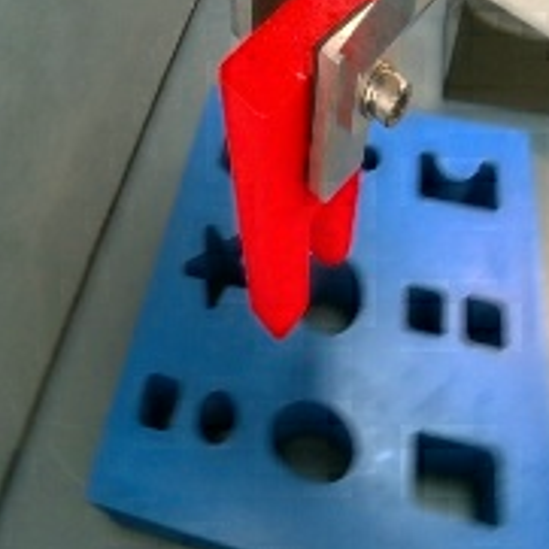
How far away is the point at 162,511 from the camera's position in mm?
239

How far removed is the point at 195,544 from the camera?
26.0 centimetres

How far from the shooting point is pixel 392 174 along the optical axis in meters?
0.31

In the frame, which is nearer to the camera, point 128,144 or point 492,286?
point 492,286

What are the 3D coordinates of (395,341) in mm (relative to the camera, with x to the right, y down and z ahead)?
(67, 28, 267)

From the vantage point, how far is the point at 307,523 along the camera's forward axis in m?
0.23

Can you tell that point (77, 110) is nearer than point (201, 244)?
No

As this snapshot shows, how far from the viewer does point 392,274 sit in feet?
0.93

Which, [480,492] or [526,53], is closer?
[480,492]

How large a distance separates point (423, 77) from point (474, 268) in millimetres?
187

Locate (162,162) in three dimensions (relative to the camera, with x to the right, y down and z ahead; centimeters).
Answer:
(-9.4, -7.1, 39.5)

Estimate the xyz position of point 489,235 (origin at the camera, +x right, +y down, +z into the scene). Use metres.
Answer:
(0.132, -0.018, 0.290)

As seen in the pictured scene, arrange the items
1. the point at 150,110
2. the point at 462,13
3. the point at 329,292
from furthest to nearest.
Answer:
the point at 150,110
the point at 462,13
the point at 329,292

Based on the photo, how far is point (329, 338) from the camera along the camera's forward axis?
270mm

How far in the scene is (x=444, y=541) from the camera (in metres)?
0.23

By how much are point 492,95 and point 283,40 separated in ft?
1.09

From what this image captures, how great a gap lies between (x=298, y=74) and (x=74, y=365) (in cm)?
26.9

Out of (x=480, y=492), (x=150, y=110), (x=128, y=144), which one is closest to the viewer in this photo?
(x=480, y=492)

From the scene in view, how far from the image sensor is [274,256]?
0.516 ft

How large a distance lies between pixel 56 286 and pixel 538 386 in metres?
0.30

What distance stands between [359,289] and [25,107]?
0.25 m

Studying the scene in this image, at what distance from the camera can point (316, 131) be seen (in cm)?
12.4
